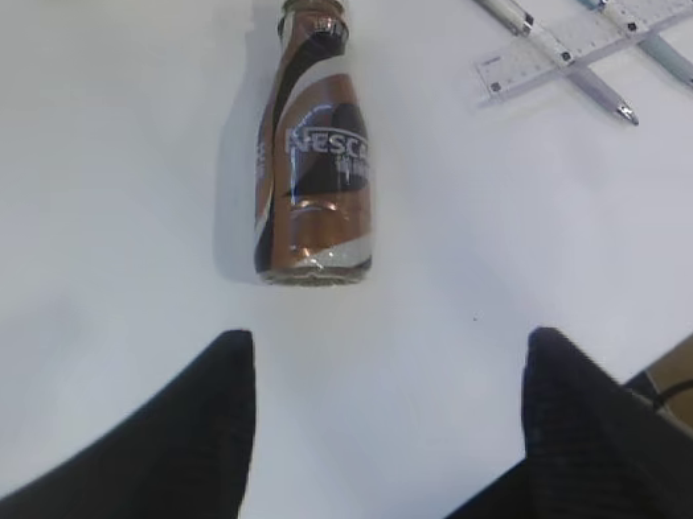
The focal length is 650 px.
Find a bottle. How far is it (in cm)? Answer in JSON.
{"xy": [315, 209], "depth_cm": 29.9}
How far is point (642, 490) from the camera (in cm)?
7.2
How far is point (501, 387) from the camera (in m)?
0.355
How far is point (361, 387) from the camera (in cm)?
34.2
